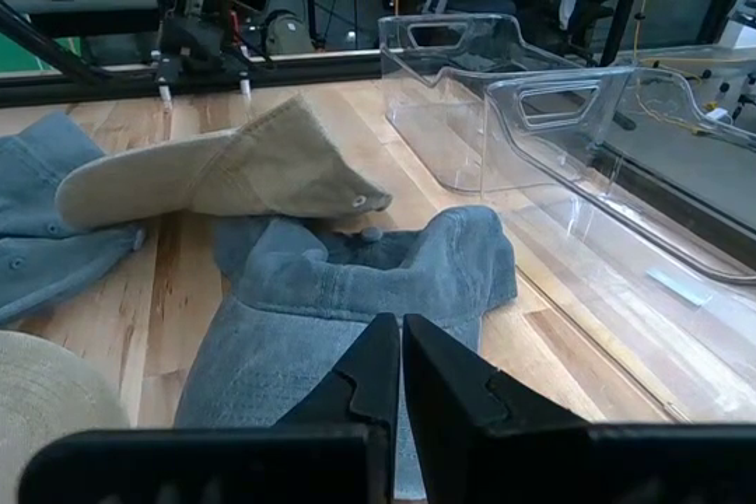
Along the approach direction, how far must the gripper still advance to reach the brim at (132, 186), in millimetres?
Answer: roughly 190 mm
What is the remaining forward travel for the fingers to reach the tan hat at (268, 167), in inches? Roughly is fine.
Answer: roughly 7 in
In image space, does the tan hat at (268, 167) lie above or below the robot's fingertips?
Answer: above
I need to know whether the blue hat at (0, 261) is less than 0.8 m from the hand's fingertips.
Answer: yes
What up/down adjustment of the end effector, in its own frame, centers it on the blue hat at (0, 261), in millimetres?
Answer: down 56 mm
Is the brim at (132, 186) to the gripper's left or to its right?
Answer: left
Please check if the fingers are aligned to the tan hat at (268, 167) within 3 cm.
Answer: no
